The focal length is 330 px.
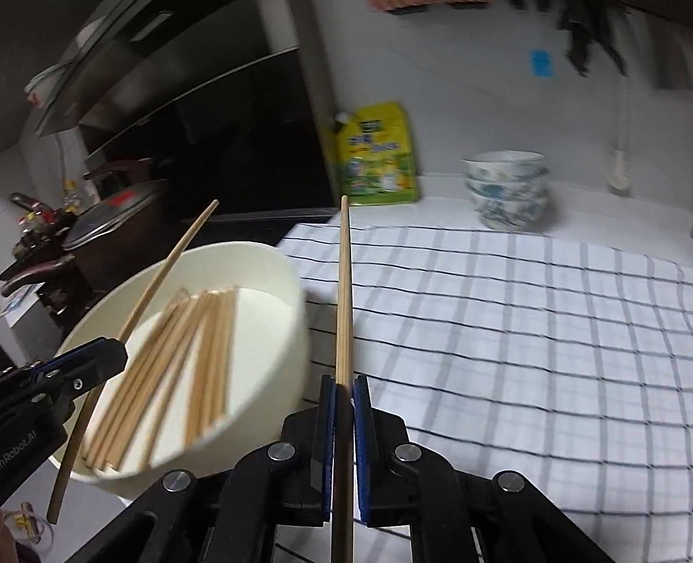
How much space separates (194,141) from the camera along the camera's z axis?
597 millimetres

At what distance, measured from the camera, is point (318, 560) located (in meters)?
0.149

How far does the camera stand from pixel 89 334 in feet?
0.986

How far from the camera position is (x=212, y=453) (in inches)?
6.35

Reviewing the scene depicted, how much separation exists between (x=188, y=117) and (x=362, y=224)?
43.3 cm

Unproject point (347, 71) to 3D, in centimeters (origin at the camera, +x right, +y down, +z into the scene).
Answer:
(0.3, -36.4, 48.8)

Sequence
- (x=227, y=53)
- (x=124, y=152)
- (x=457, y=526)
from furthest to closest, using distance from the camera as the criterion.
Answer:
1. (x=124, y=152)
2. (x=227, y=53)
3. (x=457, y=526)

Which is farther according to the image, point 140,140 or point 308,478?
point 140,140

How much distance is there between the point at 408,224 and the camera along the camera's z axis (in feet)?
1.603

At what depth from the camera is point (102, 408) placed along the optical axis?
0.253m

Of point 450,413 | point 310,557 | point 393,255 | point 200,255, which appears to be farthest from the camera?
point 393,255

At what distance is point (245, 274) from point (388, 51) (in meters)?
0.417

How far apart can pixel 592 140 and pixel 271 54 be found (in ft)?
1.705

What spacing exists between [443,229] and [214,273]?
0.294 meters

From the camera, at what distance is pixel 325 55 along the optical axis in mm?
479

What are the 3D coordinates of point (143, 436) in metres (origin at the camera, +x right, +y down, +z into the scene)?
(-0.176, 0.129, 0.221)

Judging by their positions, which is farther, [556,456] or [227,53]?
[227,53]

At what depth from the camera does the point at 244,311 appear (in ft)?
1.119

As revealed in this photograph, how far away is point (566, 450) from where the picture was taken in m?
0.174

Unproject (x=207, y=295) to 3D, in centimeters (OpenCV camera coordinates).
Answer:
(-16.8, 1.5, 37.7)

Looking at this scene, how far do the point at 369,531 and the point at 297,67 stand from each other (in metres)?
0.566

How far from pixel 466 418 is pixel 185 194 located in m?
0.743

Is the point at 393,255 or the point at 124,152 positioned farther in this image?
the point at 124,152
